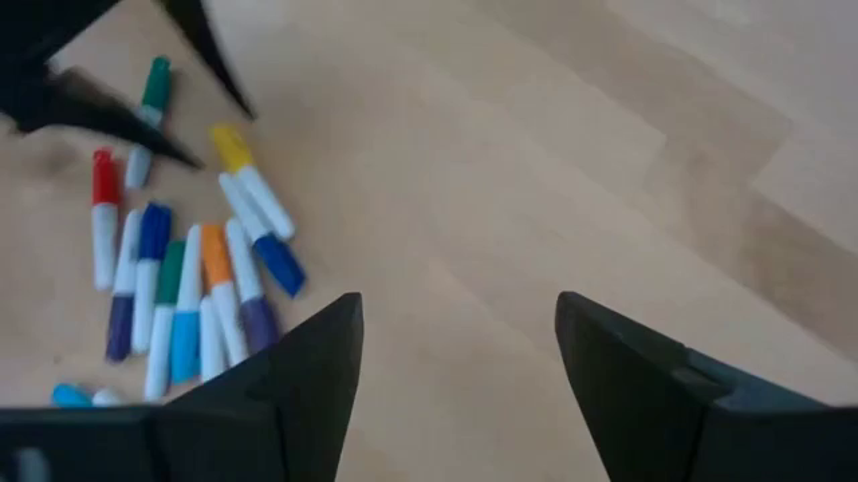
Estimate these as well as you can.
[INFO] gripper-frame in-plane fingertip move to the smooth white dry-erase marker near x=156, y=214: Left: 17.2 cm, down: 2.0 cm
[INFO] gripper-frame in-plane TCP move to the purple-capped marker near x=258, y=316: Left: 10.4 cm, down: 6.6 cm
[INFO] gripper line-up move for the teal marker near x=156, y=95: Left: 18.4 cm, up: 4.5 cm
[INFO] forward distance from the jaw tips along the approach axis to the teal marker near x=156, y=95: 19.1 cm
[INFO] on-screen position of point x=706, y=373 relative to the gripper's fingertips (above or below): Below
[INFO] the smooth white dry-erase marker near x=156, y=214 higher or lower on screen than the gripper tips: Higher
